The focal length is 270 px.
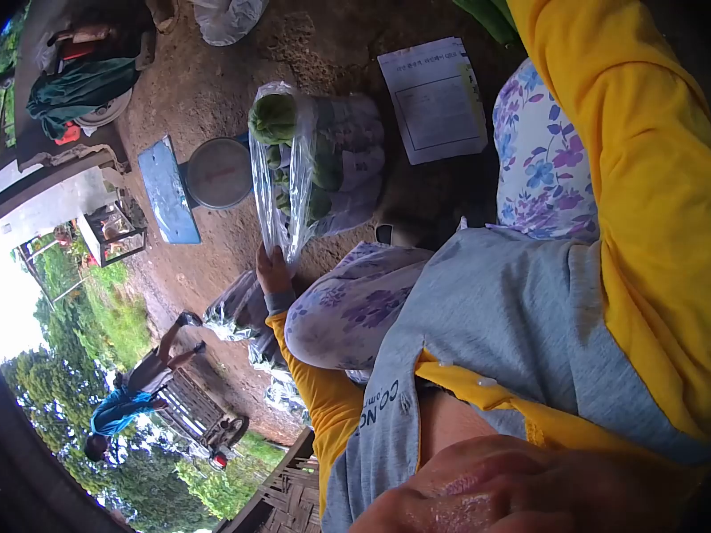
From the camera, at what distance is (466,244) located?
1.090 ft

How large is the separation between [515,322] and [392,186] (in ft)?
1.828

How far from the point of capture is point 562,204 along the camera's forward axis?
194 mm

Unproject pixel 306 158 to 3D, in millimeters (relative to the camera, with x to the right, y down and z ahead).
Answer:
(-73, -161, 379)

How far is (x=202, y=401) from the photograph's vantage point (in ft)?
7.035

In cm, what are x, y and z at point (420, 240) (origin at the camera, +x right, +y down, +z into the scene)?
(16.1, -6.4, 65.9)

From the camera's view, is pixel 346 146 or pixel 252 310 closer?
pixel 346 146

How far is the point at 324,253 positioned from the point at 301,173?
0.481 metres

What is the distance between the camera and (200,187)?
65.4cm

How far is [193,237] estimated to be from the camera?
0.617 meters

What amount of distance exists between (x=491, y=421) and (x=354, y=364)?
0.943 ft

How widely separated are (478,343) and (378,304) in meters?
0.223

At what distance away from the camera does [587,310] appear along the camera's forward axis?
8.7cm

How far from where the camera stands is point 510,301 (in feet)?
0.532

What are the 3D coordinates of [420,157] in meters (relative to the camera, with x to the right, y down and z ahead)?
(0.153, -0.256, 0.593)

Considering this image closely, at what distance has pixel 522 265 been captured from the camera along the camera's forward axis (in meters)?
0.169

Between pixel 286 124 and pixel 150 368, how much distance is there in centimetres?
203.9

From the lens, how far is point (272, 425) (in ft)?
8.112

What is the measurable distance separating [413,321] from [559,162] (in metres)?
0.200
